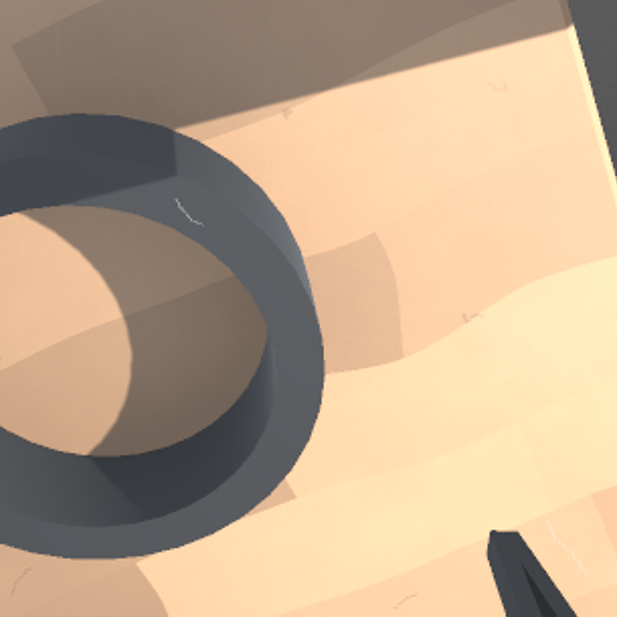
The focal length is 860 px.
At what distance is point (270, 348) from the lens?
18.8cm

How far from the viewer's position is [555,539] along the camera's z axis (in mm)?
236

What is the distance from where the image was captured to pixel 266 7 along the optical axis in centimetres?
16.1

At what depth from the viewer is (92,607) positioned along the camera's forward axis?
233 millimetres

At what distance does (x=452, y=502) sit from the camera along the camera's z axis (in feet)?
0.743

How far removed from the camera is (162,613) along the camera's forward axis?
23.6cm

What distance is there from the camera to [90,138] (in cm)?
15.4

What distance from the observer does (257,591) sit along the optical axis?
23.6cm
